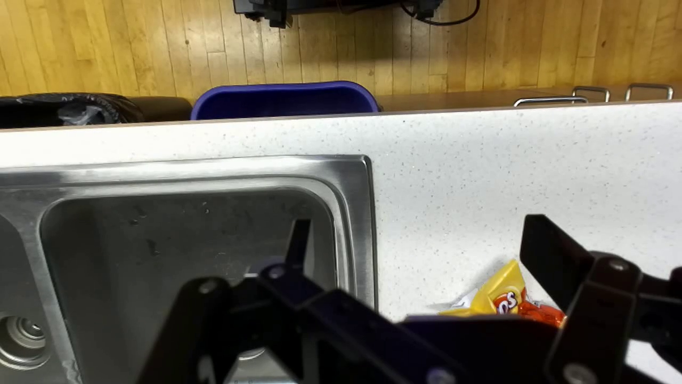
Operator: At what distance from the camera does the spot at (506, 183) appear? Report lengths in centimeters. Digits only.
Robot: 45.8
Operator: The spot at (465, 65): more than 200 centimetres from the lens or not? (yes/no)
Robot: No.
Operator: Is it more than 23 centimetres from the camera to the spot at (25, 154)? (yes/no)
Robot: Yes.
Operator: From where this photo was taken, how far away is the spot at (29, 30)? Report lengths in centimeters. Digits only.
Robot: 125.6
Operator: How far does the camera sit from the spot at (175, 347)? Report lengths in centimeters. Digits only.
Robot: 8.6
